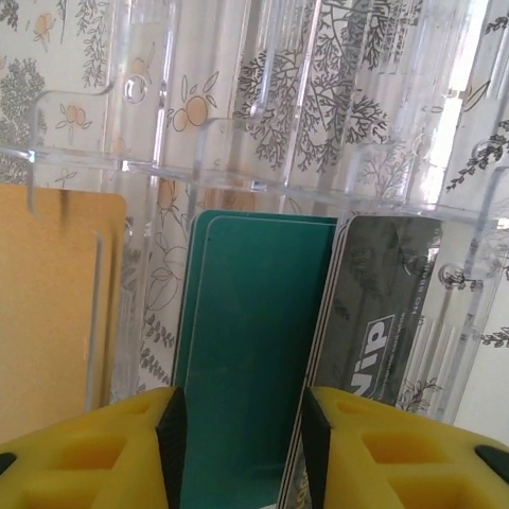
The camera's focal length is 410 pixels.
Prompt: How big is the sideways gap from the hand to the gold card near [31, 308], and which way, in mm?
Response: Maybe 51 mm to the left.

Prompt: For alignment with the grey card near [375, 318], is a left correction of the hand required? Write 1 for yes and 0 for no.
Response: 0

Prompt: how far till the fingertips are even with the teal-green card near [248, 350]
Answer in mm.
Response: The teal-green card near [248, 350]: 9 mm.

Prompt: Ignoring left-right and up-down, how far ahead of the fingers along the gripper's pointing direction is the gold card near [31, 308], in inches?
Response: It's 0.6 in.

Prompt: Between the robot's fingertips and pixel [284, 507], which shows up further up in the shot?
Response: The robot's fingertips are further up in the shot.

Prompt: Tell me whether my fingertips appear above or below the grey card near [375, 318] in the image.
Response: The fingertips appear below the grey card near [375, 318] in the image.

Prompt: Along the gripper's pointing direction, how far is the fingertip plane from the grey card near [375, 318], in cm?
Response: Approximately 2.3 cm.

